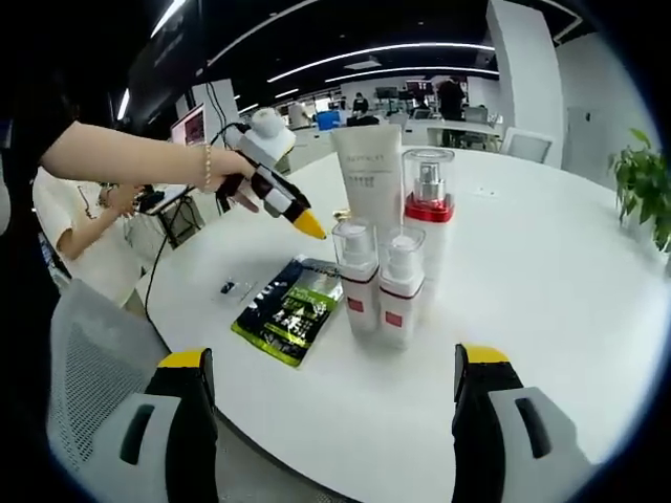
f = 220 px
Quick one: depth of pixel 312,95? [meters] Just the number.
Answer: 4.476
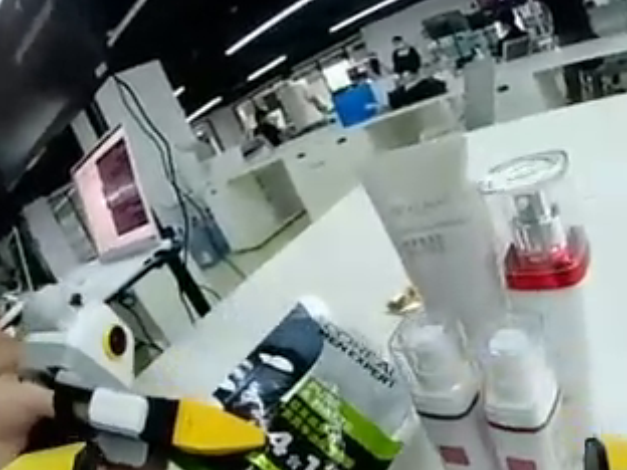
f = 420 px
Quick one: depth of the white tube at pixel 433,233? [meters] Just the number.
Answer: 0.198
